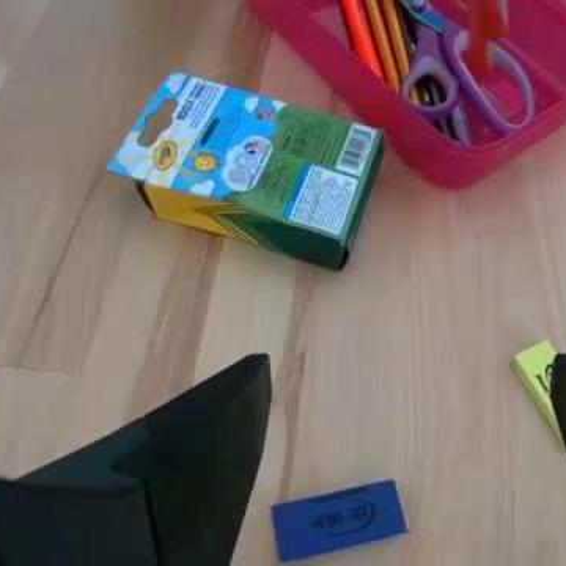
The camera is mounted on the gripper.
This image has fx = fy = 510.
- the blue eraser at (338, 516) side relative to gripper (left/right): left
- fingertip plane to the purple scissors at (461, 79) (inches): 8.7
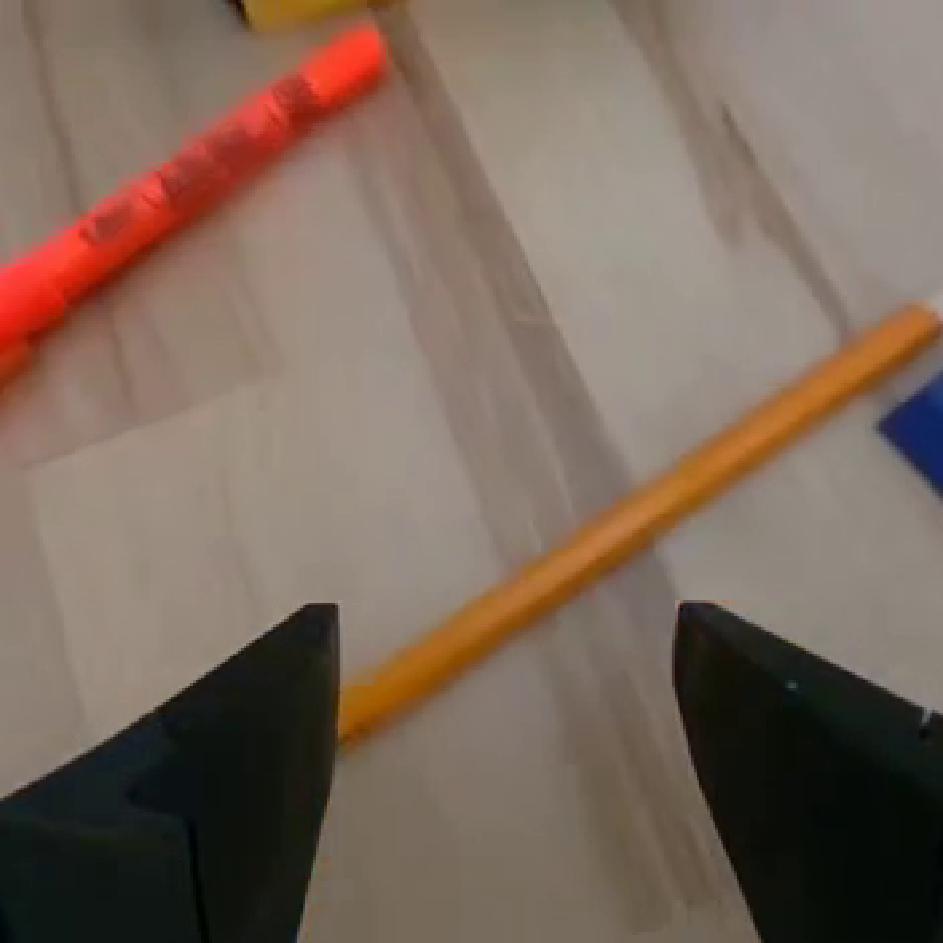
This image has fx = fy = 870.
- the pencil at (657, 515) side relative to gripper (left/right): right
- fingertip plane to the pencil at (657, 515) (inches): 1.2
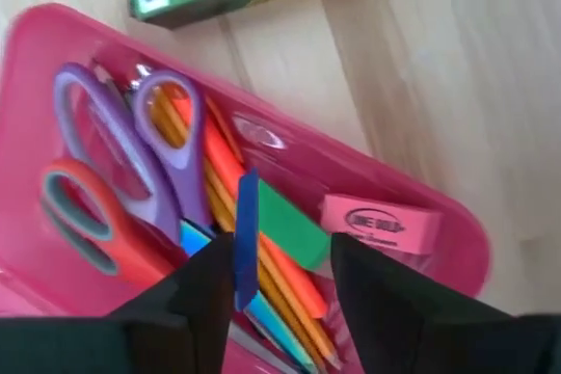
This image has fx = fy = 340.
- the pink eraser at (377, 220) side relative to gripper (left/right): right
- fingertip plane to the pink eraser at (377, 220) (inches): 1.5
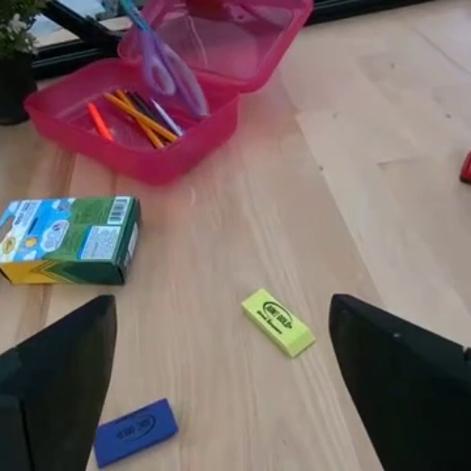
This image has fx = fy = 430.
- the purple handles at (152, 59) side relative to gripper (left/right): left
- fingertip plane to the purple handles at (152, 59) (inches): 14.9
